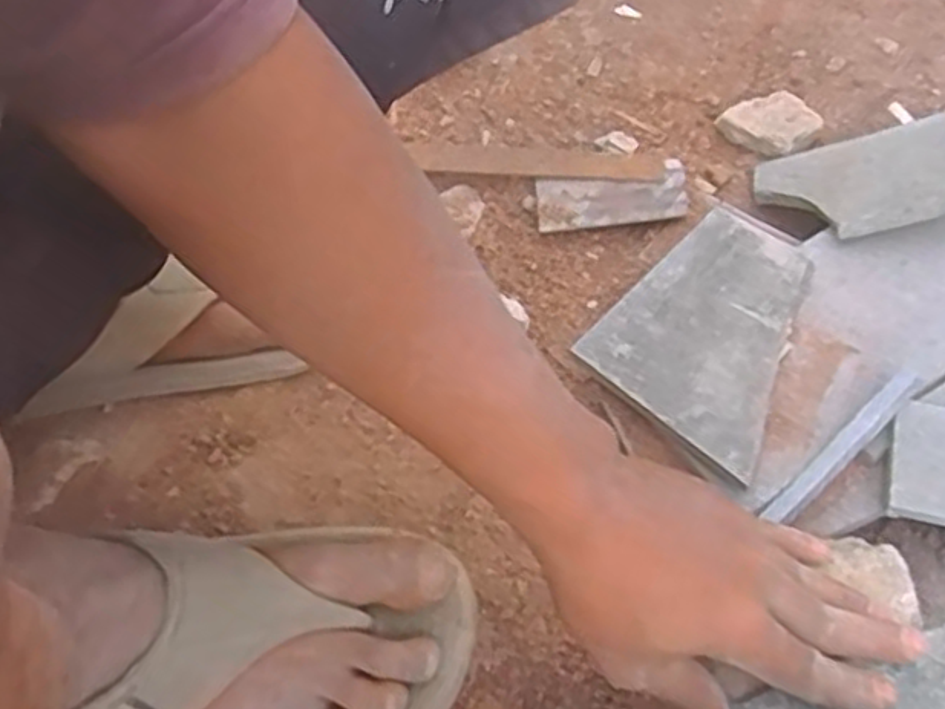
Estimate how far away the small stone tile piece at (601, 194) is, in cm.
68.9
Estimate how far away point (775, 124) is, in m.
0.738
